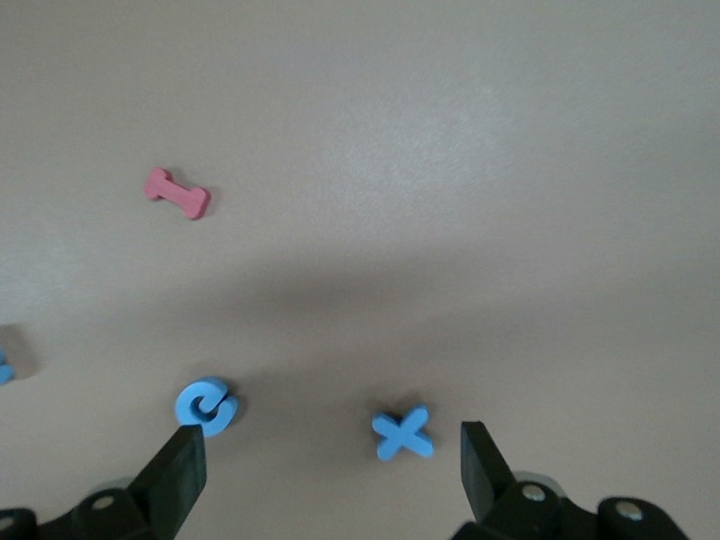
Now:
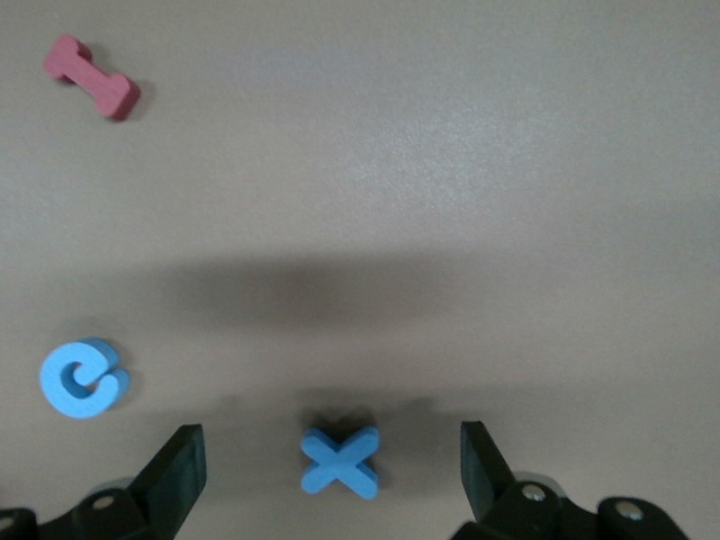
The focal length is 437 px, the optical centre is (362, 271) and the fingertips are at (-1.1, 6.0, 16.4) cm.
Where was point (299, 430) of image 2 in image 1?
[369, 415]
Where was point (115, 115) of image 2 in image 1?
[197, 216]
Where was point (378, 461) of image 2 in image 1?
[429, 428]
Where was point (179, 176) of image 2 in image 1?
[248, 248]
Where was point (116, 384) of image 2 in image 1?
[230, 407]
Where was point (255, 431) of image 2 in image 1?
[336, 421]
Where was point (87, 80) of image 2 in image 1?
[174, 195]
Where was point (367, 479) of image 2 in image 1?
[424, 443]
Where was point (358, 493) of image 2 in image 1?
[419, 454]
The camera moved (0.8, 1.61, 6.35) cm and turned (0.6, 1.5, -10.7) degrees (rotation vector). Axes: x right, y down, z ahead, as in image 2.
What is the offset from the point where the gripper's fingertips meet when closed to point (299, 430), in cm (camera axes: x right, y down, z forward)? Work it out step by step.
Same point in image 1: (369, 415)
Lens distortion: small
Without the rotation = (369, 415) rotated by (-0.6, -1.5, 10.7) degrees = (330, 418)
Parallax in x = 330 − 299 = 31 px
Pixels from centre = 330 − 362 = -32 px
Depth = (focal length × move right − pixels from centre × move ahead) ÷ parallax = (437 × 0.8 − (-32) × 6.35) ÷ 31 = (349.6 − (-203.2)) ÷ 31 = 552.8 ÷ 31 = 17.8 cm
Right of the camera = (x − centre x) × depth ÷ focal length = (299 − 362) × 17.8 ÷ 437 = -2.6 cm
Down from the camera = (y − centre y) × depth ÷ focal length = (430 − 271) × 17.8 ÷ 437 = 6.5 cm
Offset = (right, down, depth) − fingertips = (-2.6, 6.5, 17.8) − (-1.1, 6.0, 16.4) = (-1.5, 0.5, 1.4) cm
Between the fingers? maybe
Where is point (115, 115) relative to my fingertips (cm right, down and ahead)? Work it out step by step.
Same point in image 1: (197, 216)
Lens distortion: small
Without the rotation = (197, 216) rotated by (-0.6, -1.5, 10.7) degrees = (197, 189)
Parallax in x = 197 − 115 = 82 px
Pixels from centre = 197 − 362 = -165 px
Depth = (focal length × move right − pixels from centre × move ahead) ÷ parallax = (437 × 0.8 − (-165) × 6.35) ÷ 82 = (349.6 − (-1047.75)) ÷ 82 = 1397.35 ÷ 82 = 17.0 cm
Right of the camera ≈ -9.7 cm
Down from the camera ≈ -6.2 cm
Offset = (right, down, depth) − fingertips = (-9.7, -6.2, 17.0) − (-1.1, 6.0, 16.4) = (-8.6, -12.2, 0.6) cm
Between the fingers? no
